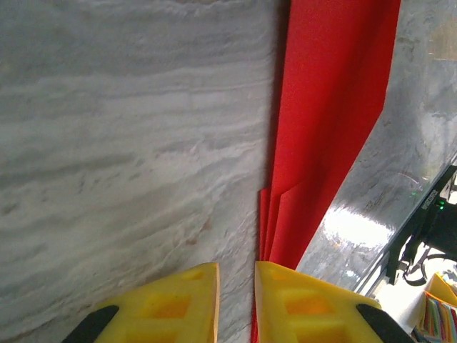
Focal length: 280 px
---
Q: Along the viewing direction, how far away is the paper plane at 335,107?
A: about 0.133 m
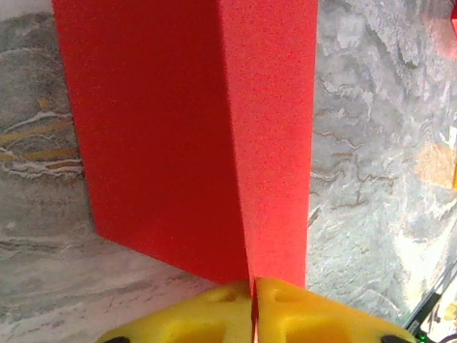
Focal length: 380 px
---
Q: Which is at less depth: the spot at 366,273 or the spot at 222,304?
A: the spot at 222,304
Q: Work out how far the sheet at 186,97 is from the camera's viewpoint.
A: about 0.071 m
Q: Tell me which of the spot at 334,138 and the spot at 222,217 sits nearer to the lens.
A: the spot at 222,217
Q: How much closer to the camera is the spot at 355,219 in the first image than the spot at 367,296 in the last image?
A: 0.080 m
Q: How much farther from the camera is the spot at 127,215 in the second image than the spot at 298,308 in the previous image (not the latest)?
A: 0.021 m
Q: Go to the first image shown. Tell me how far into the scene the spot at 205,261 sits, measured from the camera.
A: about 0.107 m
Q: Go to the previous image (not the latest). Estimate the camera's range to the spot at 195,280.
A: about 0.078 m
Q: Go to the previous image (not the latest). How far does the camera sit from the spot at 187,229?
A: about 0.096 m
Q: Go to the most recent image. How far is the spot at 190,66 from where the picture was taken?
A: about 0.068 m
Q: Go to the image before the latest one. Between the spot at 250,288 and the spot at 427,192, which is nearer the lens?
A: the spot at 250,288
